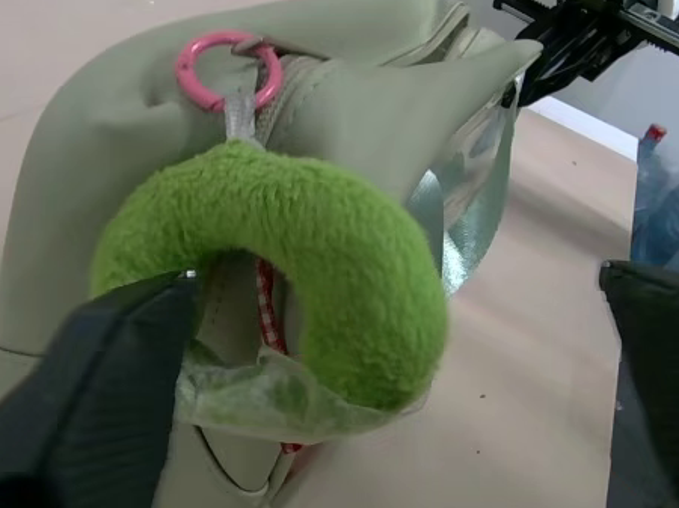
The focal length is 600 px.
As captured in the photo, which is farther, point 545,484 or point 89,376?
point 545,484

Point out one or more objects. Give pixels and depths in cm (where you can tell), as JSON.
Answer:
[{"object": "green plush keychain", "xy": [304, 263], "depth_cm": 8.9}, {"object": "pink ring", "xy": [228, 68]}]

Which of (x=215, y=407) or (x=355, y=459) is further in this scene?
(x=355, y=459)

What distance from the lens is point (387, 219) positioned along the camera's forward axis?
87mm

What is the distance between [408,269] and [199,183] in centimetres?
3.8

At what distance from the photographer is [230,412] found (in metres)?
0.107

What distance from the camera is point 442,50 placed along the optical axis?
7.54 inches

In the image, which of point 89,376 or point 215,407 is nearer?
point 89,376

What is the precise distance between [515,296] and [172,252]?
300 mm

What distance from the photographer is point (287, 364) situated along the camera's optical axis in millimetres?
106

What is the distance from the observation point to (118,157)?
12.5cm

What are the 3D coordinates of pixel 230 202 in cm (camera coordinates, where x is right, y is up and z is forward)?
(-1.7, 0.8, 9.5)

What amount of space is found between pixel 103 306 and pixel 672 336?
0.254ft

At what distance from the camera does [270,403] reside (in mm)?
105

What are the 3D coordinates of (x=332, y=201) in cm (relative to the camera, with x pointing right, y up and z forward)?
(-0.1, 0.8, 8.8)

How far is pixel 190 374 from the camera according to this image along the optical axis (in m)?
0.106

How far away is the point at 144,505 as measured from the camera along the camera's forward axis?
0.075 m

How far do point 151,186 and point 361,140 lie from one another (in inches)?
1.94
